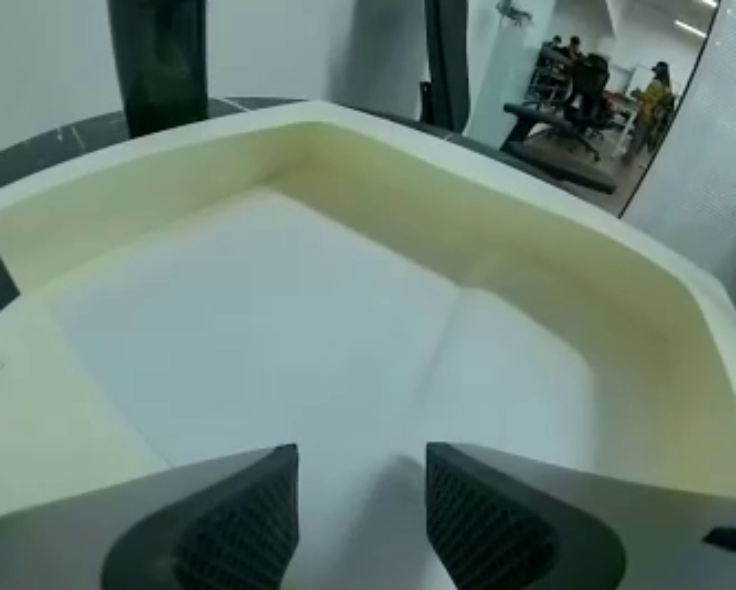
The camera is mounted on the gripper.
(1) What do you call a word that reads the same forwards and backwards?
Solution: A word that reads the same in both directions is called a palindrome.
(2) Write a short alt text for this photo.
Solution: A robot gripper's two dark fingertips point into an empty, pale, shallow container in an indoor room.
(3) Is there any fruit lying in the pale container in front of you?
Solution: No, it's empty.
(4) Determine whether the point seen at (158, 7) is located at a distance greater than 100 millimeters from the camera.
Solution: Yes
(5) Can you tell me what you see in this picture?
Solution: I see my two dark, textured gripper fingers over an empty cream-and-white container, with an office-like room containing a few people and black chairs in the background.
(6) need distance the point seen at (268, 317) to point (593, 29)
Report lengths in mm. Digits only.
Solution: 4454
